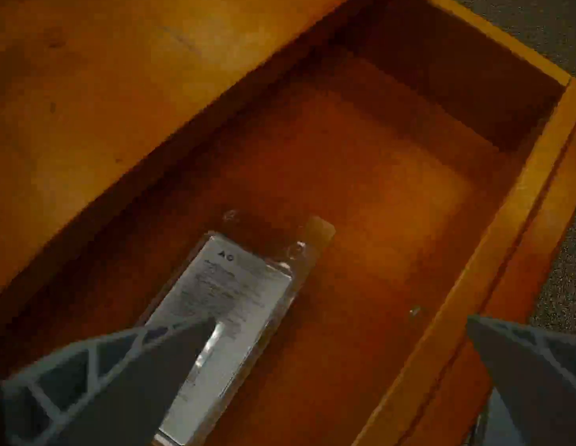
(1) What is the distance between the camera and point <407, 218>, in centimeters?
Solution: 24.7 centimeters
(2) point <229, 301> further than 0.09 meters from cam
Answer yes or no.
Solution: yes
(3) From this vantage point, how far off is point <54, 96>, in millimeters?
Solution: 155 millimeters
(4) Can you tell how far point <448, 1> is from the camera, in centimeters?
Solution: 22.5 centimeters
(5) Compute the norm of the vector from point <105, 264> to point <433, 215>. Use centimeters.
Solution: 20.9 centimeters
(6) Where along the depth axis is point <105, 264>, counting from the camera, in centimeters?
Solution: 23.2 centimeters
